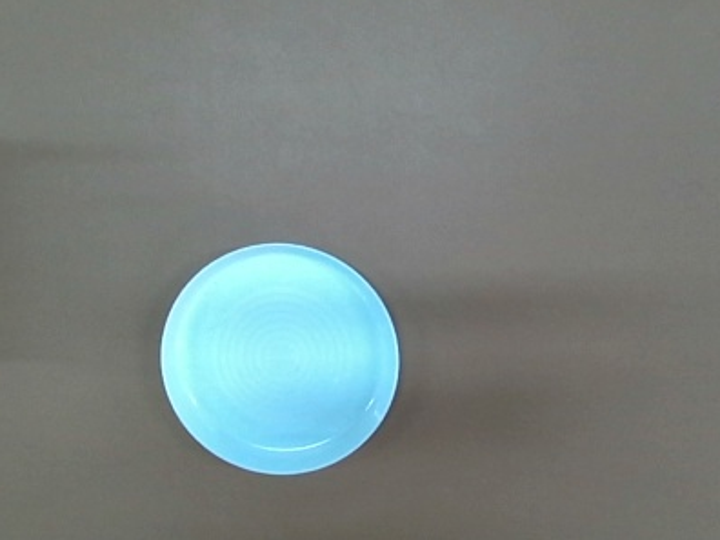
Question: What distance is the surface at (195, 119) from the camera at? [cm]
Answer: 53.8 centimeters.

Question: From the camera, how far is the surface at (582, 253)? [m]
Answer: 0.548 meters.

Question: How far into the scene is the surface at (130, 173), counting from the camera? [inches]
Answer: 21.4 inches.

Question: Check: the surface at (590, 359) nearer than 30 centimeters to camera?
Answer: No.

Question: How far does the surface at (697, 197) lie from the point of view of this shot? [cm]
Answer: 54.2 centimeters.

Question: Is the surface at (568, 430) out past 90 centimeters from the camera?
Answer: No.

